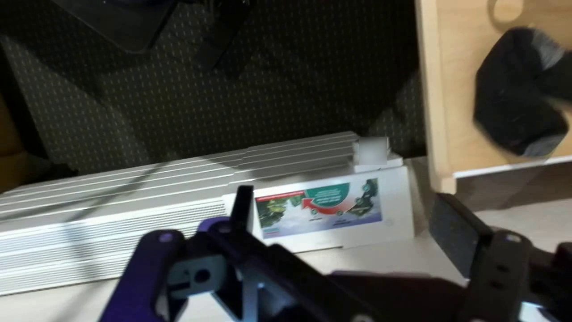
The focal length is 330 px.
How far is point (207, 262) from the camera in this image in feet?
0.37

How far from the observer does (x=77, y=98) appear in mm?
1144

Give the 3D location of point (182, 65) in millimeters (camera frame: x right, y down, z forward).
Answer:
(-351, -330, 1114)

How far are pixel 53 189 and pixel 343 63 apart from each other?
3.058 feet

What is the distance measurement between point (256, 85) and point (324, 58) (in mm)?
244

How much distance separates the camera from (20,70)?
112.3 cm

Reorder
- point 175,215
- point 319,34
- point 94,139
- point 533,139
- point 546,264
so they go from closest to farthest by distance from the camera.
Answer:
point 546,264 → point 533,139 → point 175,215 → point 319,34 → point 94,139

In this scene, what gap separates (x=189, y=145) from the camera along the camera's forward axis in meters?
1.18

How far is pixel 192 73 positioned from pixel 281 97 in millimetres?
314

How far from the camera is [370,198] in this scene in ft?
1.79

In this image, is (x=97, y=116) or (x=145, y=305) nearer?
(x=145, y=305)

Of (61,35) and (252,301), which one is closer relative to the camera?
(252,301)

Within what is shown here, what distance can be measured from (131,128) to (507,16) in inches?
44.40

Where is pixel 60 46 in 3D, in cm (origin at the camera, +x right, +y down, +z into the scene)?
(-76.2, -39.1, 110.6)

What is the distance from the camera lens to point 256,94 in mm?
1130

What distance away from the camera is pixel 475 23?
1.276ft

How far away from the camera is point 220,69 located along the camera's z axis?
1114mm
